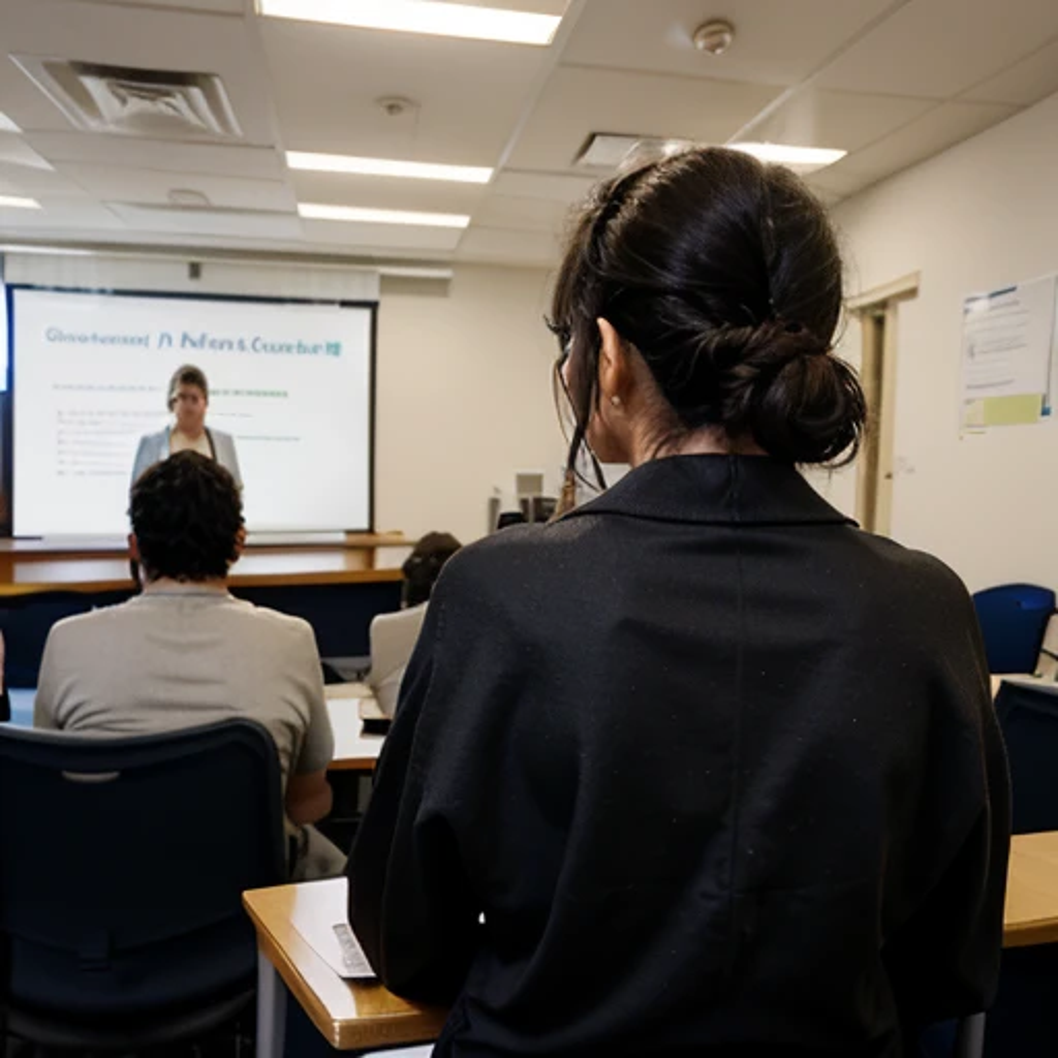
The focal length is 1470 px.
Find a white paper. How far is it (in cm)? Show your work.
Position in the image: (331, 926)
Endpoints: (310, 883), (358, 978)
Size in the image = √((358 - 310)² + (978 - 883)²) = 106 px
True size ≈ 13.5 cm
Depth = focal length × true size / size in the image = 1470 × 13.5 / 106 = 187.2 cm
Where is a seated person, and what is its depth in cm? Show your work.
Position in the image: (195, 649)
Endpoints: (133, 488), (331, 873)
Size in the image = √((331 - 133)² + (873 - 488)²) = 433 px
True size ≈ 71.4 cm
Depth = focal length × true size / size in the image = 1470 × 71.4 / 433 = 242.4 cm
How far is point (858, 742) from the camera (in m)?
1.435
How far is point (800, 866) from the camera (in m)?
1.429
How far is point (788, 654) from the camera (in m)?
1.430
